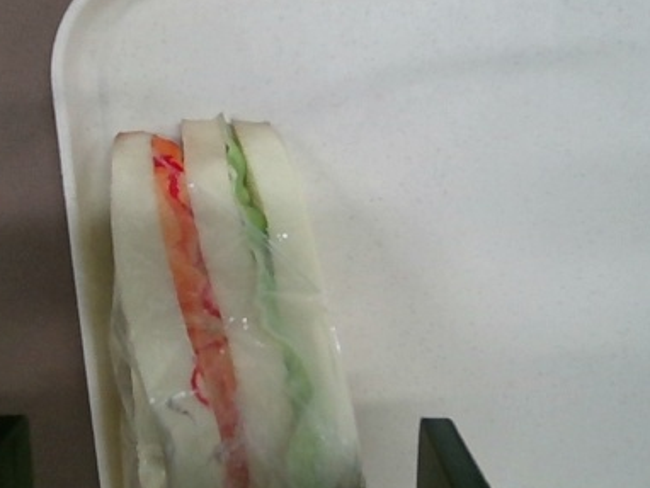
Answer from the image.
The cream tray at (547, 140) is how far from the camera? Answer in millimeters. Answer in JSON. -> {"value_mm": 202}
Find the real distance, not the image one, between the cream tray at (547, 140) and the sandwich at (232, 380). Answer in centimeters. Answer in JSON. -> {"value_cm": 12.1}
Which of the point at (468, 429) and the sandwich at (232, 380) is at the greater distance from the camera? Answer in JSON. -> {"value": "point at (468, 429)"}
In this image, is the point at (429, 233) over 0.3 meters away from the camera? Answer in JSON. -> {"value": false}
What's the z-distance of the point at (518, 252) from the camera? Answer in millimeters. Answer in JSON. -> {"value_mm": 207}
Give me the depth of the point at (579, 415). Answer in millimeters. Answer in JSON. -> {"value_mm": 219}
